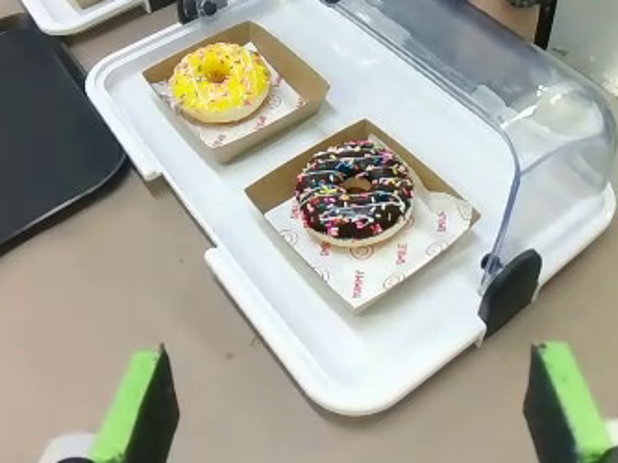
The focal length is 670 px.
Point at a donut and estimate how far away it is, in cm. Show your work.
Position in the image: (354, 187)
Edges: (300, 210), (409, 179)
Size in the image = sqrt((409 - 300)^2 + (210 - 179)^2) = 113 px
Physical size: about 8.9 cm
Distance from the camera = focal length * physical size / size in the image = 670 * 8.9 / 113 = 52.8 cm
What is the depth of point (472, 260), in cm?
50.6
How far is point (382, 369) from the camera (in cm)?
45.0
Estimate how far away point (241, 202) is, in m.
0.558
